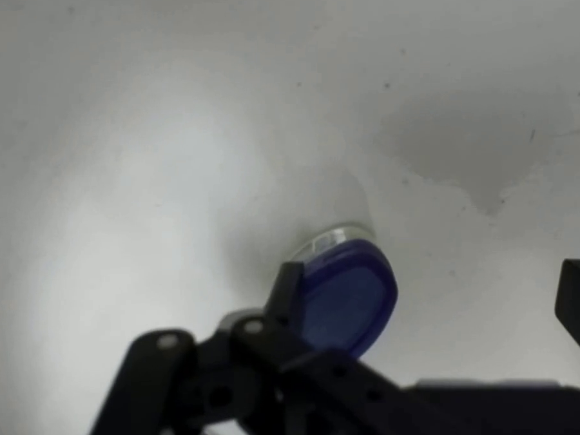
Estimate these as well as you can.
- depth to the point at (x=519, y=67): 0.171 metres
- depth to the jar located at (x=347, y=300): 0.192 metres
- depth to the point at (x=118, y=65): 0.167 metres
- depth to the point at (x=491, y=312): 0.216 metres
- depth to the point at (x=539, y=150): 0.186 metres
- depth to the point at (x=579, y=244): 0.199 metres
